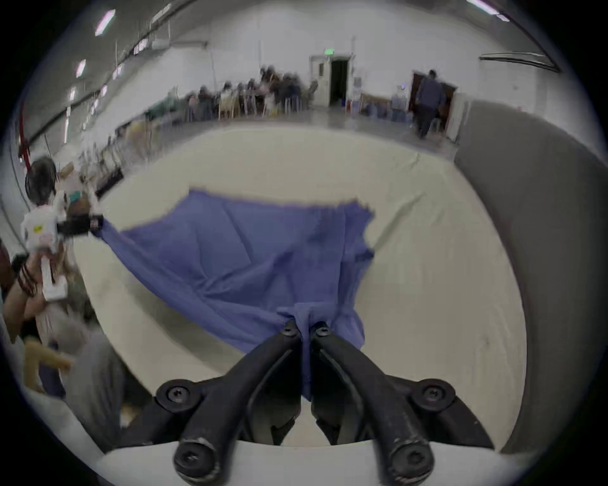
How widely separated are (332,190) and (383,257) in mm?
264

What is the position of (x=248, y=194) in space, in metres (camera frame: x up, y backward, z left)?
(0.148, -0.516, 0.169)

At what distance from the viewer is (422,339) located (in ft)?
0.80

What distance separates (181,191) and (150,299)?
1.425ft

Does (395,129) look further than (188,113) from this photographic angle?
No

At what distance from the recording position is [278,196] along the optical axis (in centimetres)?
50.5

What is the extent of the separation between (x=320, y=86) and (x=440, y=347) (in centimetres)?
741.4

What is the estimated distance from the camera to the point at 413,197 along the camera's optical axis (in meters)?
0.53

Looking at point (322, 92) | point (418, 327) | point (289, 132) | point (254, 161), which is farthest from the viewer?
point (322, 92)

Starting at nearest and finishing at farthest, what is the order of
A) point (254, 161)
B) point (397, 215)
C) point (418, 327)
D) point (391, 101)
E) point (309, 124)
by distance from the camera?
point (418, 327), point (397, 215), point (254, 161), point (309, 124), point (391, 101)

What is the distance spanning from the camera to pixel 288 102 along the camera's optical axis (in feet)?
12.63

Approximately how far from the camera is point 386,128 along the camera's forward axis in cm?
360.8

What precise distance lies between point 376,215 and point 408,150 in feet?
2.61

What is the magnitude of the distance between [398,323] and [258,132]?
1.23 metres

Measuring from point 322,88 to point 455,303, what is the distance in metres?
7.33

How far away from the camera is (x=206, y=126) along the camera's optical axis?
379.6 cm

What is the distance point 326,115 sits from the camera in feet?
13.51

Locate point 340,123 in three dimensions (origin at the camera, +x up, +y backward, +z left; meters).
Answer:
(2.704, -3.451, -0.828)

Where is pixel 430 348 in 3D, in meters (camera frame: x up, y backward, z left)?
(-0.185, -0.229, -0.222)

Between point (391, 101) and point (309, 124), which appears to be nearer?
point (309, 124)

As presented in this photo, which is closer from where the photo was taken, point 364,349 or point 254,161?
point 364,349

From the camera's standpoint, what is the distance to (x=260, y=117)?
3935mm

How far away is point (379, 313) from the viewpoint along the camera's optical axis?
0.926 ft
